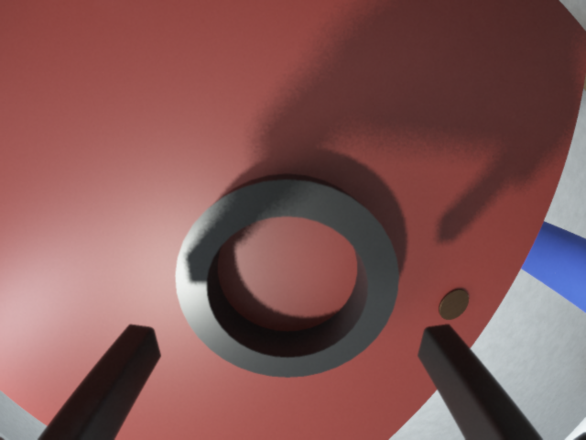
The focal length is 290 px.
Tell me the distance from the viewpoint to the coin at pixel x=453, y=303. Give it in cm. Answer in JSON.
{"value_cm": 16.0}

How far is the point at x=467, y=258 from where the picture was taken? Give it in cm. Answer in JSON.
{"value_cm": 15.4}

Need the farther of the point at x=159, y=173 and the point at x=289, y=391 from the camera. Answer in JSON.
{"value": "point at x=289, y=391"}

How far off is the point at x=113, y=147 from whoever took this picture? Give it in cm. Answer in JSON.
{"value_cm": 13.5}

